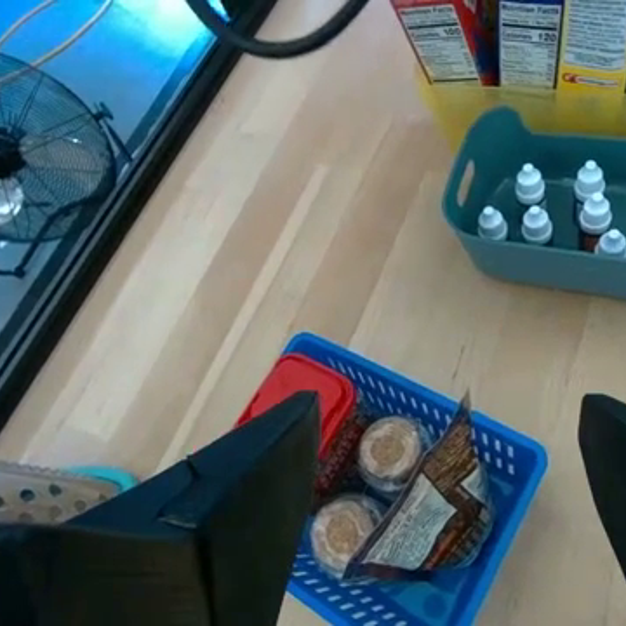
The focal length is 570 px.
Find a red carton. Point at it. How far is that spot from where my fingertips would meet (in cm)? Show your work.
Where the fingertips would meet: pixel (448, 417), depth ≈ 11.0 cm
Red carton: pixel (444, 32), depth ≈ 34.5 cm
Forward = object depth - fingertip depth = 34.5 - 11.0 = 23.5 cm
Right of the fingertips ≈ 1.9 cm
Down from the fingertips ≈ -19.5 cm
Total distance = sqrt(forward^2 + right^2 + down^2) = sqrt(23.5^2 + 1.9^2 + (-19.5)^2) = 30.6 cm
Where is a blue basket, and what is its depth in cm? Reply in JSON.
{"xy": [428, 599], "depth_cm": 28.8}
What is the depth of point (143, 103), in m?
2.079
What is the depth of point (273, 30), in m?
0.563
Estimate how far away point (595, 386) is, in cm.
32.0
